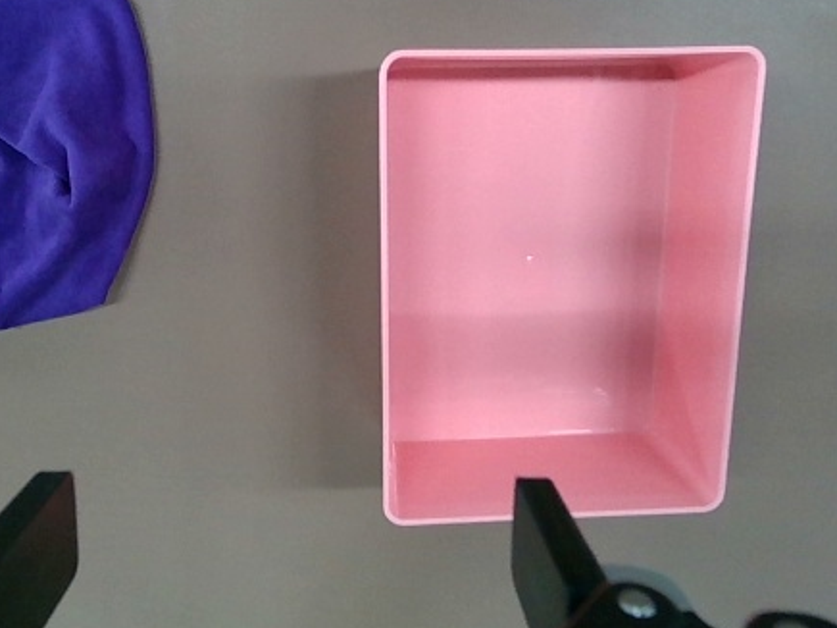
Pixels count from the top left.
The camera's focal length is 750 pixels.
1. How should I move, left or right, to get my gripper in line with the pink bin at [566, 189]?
right
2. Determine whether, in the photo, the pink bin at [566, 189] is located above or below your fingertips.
above
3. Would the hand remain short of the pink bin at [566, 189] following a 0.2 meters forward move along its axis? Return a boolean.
true
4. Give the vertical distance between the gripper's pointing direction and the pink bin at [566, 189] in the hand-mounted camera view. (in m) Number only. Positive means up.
+0.036
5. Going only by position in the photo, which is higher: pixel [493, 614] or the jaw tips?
the jaw tips
